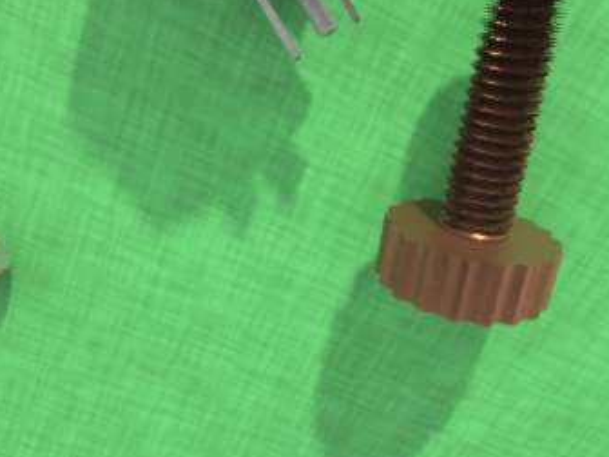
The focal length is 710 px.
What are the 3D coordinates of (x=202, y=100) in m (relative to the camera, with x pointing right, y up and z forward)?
(-0.022, 0.028, 0.164)

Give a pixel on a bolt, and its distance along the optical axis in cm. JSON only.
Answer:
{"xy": [483, 194], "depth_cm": 13.9}

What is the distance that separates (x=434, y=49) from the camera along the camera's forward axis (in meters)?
0.156

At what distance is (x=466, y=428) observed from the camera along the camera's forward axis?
0.189 metres

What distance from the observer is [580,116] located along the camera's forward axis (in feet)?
0.520

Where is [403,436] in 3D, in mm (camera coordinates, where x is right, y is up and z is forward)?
(27, -58, 192)

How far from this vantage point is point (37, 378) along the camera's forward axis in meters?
0.193

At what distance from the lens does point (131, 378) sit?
19.1cm

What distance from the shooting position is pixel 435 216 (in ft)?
0.504

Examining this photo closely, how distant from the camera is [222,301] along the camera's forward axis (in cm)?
18.1

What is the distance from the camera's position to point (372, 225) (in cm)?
17.1
